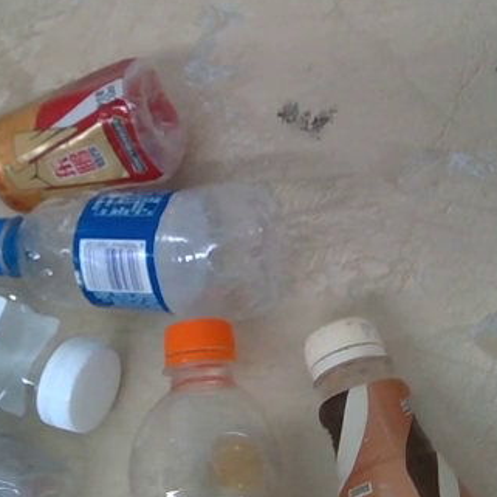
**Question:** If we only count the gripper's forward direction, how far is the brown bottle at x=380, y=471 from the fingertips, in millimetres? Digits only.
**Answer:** 72

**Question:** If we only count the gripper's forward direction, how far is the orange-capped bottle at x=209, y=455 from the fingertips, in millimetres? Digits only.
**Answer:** 86

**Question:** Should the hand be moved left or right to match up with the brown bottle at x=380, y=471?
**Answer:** right

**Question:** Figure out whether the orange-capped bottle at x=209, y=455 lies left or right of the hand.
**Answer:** left

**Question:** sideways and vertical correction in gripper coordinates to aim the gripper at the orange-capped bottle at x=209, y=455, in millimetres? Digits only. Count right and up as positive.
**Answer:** -11, -123

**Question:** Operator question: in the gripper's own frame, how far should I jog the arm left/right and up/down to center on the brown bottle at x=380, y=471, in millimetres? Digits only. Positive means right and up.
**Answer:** 48, -113

